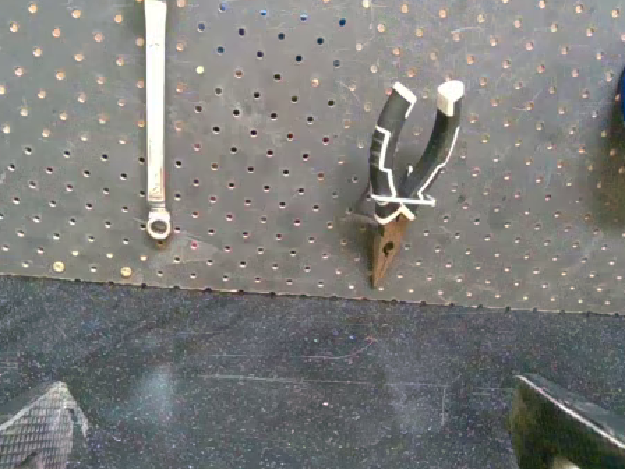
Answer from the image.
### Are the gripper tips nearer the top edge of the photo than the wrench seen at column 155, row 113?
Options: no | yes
no

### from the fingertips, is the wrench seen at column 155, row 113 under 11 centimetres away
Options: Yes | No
No

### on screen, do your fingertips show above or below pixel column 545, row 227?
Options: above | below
below

